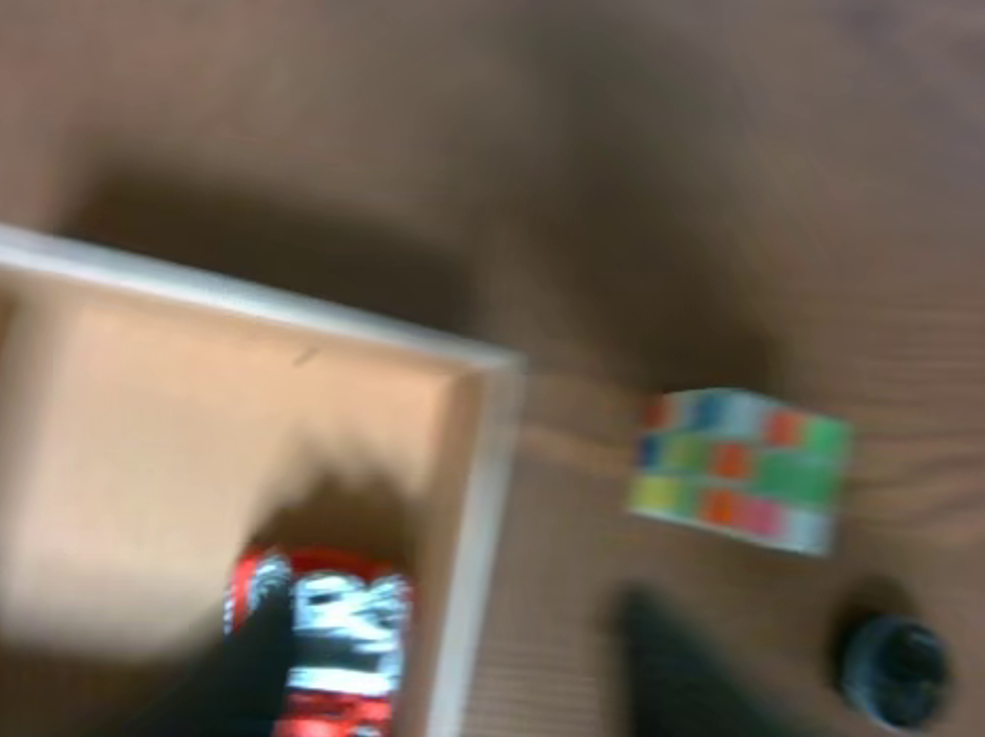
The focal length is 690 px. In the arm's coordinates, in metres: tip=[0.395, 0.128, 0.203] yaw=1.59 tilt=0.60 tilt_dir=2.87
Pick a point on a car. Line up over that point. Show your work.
Car: pixel (348, 591)
Going straight down, the gripper lands at: (362, 525)
Gap right in the image: about -0.006 m
Gap up in the image: about -0.024 m
Image right, in the arm's axes = (cos(yaw), sin(yaw)) = (cos(1.59), sin(1.59)) = (-0.019, 1.000)
Image up, in the arm's axes = (-sin(yaw), cos(yaw)) = (-1.000, -0.019)
Move = gap right * image right + gap up * image up = -0.006 * (-0.019, 1.000) + (-0.024) * (-1.000, -0.019) = (0.024, -0.006) m
New position = tip + move = (0.395, 0.128) + (0.024, -0.006) = (0.419, 0.122) m
Length of the move = sqrt(0.024^2 + (-0.006)^2) = 0.025 m
Lined up before the move (within 0.02 m)? 0.025 >= 0.02, so no
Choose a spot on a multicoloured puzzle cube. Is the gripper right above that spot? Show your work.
Multicoloured puzzle cube: pixel (744, 456)
Going straight down, the gripper lands at: (362, 525)
Gap right in the image: about 0.151 m
Gap up in the image: about 0.030 m
Image right, in the arm's axes = (cos(yaw), sin(yaw)) = (cos(1.59), sin(1.59)) = (-0.019, 1.000)
Image up, in the arm's axes = (-sin(yaw), cos(yaw)) = (-1.000, -0.019)
Move = gap right * image right + gap up * image up = 0.151 * (-0.019, 1.000) + 0.030 * (-1.000, -0.019) = (-0.033, 0.150) m
New position = tip + move = (0.395, 0.128) + (-0.033, 0.150) = (0.362, 0.278) m
Length of the move = sqrt((-0.033)^2 + 0.150^2) = 0.154 m
Lined up (within 0.02 m)? 0.154 >= 0.02, so no
